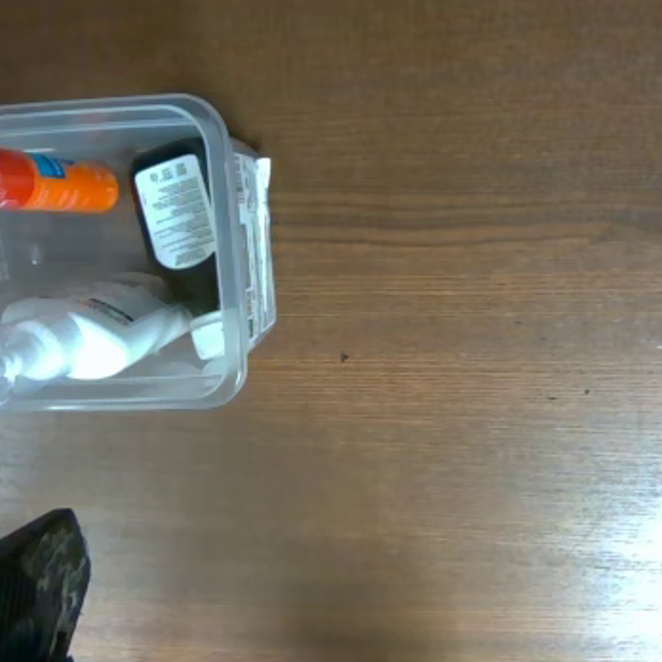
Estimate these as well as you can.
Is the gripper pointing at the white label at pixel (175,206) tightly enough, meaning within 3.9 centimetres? No
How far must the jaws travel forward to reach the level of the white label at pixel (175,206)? 0.235 metres
